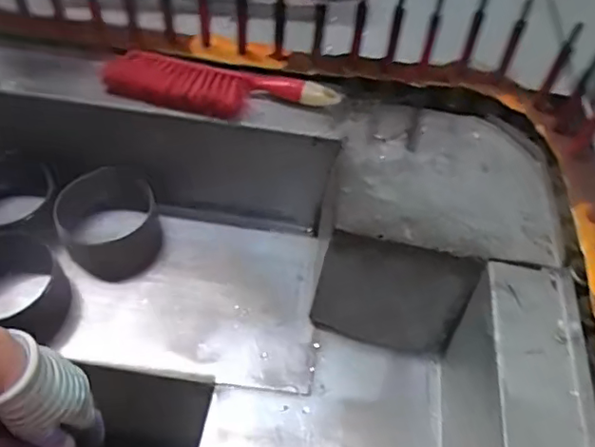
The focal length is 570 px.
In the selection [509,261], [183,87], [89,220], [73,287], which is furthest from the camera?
[89,220]

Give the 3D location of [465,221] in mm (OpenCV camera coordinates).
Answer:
(198, -3, 670)

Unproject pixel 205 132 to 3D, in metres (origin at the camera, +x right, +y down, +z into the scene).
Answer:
(-0.126, -0.124, 0.776)

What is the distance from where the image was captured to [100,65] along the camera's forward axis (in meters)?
0.77

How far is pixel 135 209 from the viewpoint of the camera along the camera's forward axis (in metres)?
0.89

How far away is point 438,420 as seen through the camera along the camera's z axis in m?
0.70

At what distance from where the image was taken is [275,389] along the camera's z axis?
72.5cm

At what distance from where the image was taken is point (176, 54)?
32.44 inches

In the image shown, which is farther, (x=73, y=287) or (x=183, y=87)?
(x=73, y=287)

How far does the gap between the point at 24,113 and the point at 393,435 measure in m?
0.66

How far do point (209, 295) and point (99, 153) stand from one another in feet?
0.88

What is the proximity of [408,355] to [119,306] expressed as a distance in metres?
0.40

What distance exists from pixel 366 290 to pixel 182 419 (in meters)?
0.30

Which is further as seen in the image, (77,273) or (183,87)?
(77,273)

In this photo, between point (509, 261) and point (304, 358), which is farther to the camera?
point (304, 358)

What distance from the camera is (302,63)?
783mm

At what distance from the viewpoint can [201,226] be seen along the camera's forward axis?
2.924 feet

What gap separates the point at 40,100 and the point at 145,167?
6.64 inches

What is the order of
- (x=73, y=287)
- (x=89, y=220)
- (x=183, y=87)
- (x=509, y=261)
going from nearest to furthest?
(x=509, y=261) → (x=183, y=87) → (x=73, y=287) → (x=89, y=220)

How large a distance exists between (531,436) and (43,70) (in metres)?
0.75

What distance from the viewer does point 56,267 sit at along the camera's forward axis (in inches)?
31.17

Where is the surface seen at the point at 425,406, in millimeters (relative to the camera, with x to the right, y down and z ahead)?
(159, 228, 705)

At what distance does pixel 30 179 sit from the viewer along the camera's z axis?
857 mm
